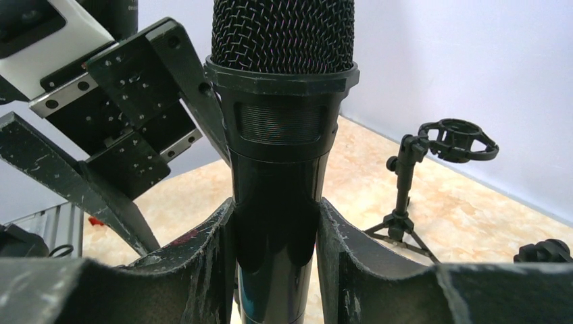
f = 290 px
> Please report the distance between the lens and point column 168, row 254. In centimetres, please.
Around 7.8 centimetres.
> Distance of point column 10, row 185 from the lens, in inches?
Somewhere near 23.3 inches.
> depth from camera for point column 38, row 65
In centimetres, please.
It's roughly 16.1 centimetres from the lens.
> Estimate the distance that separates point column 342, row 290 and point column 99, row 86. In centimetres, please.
About 19.2 centimetres apart.
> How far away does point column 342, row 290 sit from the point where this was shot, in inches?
Around 3.0 inches.
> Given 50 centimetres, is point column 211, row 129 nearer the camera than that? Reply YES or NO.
YES
